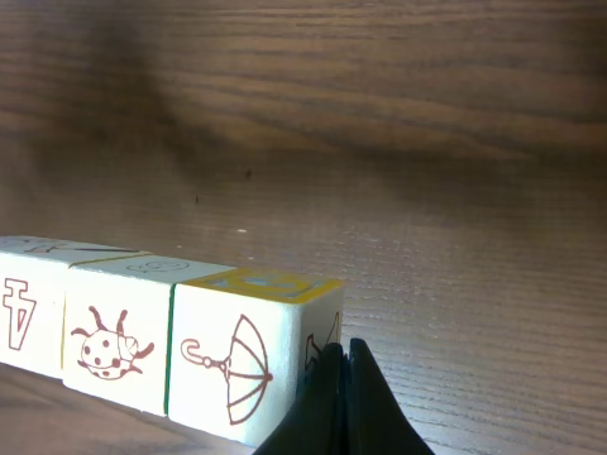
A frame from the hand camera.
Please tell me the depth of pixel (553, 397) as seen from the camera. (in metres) 0.188 metres
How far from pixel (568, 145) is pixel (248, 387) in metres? 0.200 metres
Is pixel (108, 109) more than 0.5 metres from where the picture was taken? Nope
